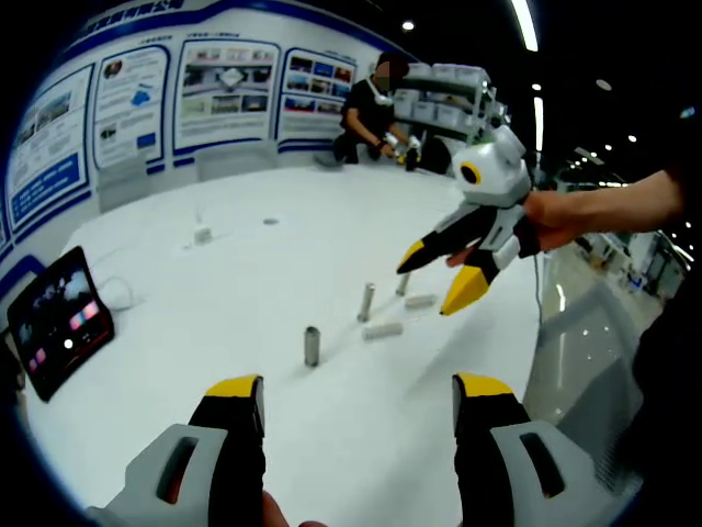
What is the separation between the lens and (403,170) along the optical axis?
58.63 inches

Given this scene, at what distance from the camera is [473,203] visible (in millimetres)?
241

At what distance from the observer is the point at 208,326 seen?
251 millimetres

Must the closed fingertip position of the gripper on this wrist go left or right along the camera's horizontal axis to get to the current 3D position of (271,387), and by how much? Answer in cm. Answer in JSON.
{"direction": "left", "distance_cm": 8.9}

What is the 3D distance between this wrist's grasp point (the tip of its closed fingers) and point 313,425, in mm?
118

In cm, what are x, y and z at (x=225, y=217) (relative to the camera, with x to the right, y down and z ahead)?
(-32.6, -12.8, 51.2)

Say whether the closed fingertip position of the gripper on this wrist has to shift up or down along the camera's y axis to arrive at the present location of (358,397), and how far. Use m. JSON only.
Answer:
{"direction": "down", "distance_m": 0.074}

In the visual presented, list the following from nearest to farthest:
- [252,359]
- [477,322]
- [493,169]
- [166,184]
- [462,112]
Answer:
[493,169]
[252,359]
[477,322]
[166,184]
[462,112]

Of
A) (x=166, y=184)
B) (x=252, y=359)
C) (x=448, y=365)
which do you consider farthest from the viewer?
(x=166, y=184)

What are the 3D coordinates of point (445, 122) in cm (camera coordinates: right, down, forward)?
(99.0, -159.2, 203.0)

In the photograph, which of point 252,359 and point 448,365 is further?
point 448,365

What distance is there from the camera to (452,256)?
27.9 cm

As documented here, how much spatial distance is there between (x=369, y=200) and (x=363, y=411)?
2.187 feet

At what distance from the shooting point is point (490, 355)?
0.893 feet

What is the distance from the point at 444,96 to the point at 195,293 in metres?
4.167

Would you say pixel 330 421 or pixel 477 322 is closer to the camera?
pixel 330 421

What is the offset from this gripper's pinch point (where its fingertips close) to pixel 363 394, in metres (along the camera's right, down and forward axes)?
(0.006, 0.072, 0.101)

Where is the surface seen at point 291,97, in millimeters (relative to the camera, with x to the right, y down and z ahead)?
(-625, -1687, 1772)

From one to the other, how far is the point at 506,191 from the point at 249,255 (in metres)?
0.402

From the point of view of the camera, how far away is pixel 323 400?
0.205 metres

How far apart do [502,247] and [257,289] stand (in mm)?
318

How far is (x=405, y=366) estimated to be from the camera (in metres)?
0.252

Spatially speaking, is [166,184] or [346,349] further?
[166,184]

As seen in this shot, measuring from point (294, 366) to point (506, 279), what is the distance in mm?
476

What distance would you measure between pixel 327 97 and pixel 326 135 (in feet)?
1.544

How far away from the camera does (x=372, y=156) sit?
153.1 centimetres

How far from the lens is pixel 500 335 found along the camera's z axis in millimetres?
307
